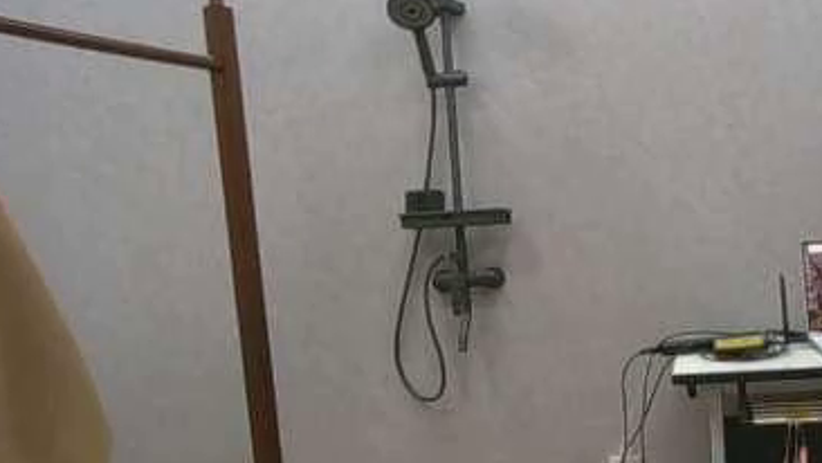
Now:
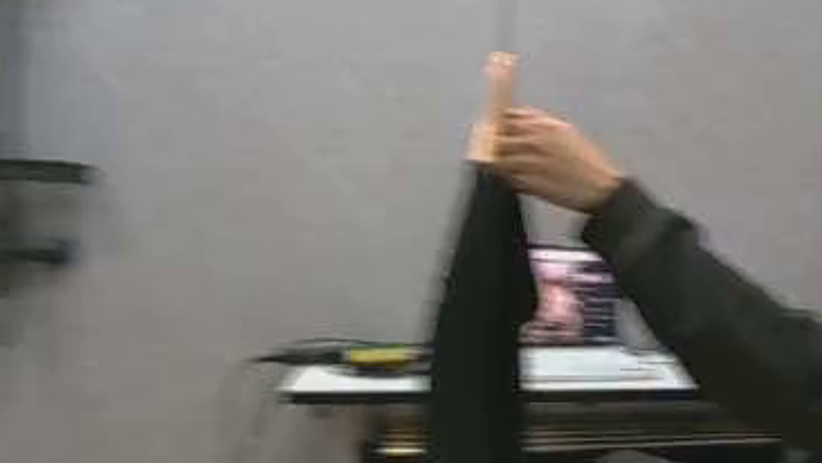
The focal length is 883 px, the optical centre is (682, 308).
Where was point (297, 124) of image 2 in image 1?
[655, 156]
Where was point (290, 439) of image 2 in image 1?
[673, 415]
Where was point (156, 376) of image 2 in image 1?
[565, 370]
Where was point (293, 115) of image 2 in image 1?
[651, 149]
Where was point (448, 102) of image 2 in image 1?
[774, 120]
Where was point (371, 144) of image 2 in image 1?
[714, 165]
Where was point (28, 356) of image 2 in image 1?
[478, 359]
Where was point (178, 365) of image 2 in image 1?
[580, 360]
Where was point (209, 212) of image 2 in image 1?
[594, 236]
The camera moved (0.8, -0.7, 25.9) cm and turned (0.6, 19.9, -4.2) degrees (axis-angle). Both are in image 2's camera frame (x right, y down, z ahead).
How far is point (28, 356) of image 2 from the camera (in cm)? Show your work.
Match in image 1: (478, 359)
Lens distortion: too large to triangulate
Depth by eye ≈ 181.3 cm
